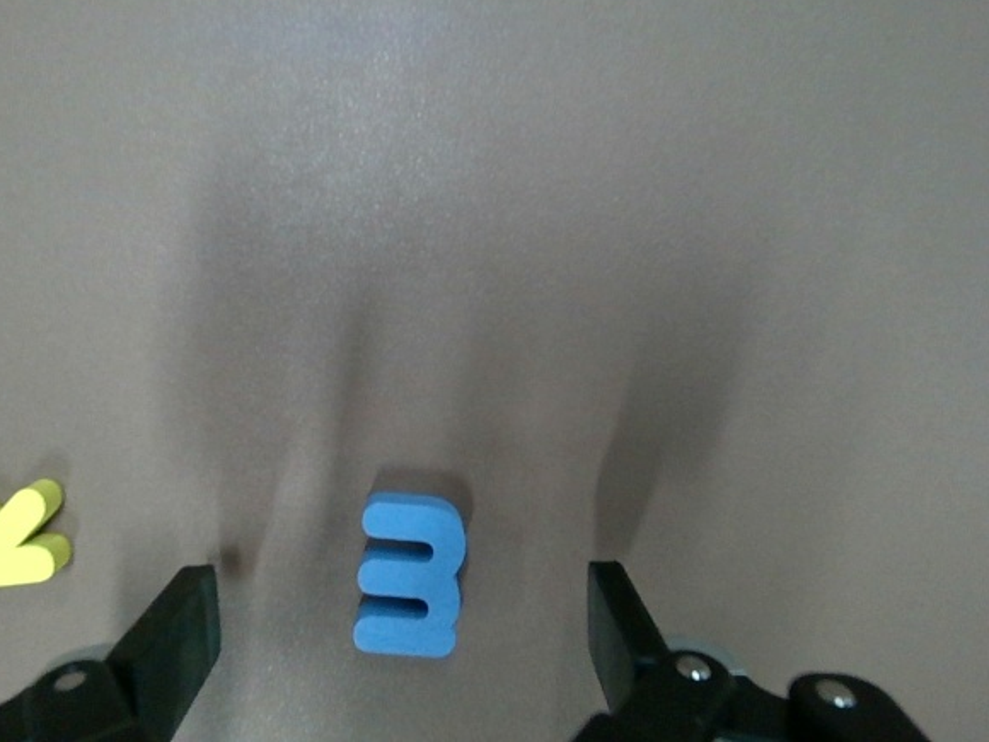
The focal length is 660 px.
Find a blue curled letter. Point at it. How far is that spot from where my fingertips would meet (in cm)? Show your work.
Where the fingertips would meet: at (403, 575), depth ≈ 16.4 cm
Blue curled letter: at (406, 618), depth ≈ 15.2 cm
Forward = object depth − fingertip depth = 15.2 − 16.4 = -1.2 cm
Right of the fingertips ≈ 0.1 cm
Down from the fingertips ≈ 0.6 cm
Distance = √(forward² + right² + down²) = √((-1.2)² + 0.1² + 0.6²) = 1.3 cm
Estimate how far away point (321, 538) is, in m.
0.157
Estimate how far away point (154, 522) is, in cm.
15.6
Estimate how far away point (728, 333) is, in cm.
15.4
